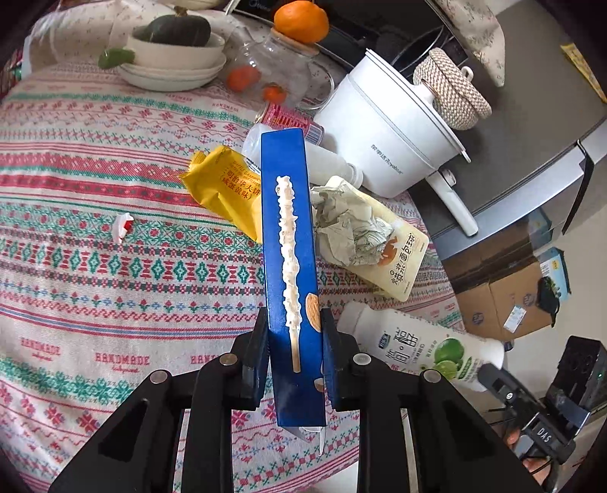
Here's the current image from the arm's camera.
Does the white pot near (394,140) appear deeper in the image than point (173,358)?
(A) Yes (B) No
(A) Yes

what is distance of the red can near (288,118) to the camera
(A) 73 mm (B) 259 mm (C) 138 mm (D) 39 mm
(B) 259 mm

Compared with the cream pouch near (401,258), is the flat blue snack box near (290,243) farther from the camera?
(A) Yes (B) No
(B) No

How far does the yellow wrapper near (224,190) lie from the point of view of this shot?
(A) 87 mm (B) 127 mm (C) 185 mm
(C) 185 mm

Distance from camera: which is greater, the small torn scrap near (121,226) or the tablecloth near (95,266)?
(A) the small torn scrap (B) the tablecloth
(A) the small torn scrap

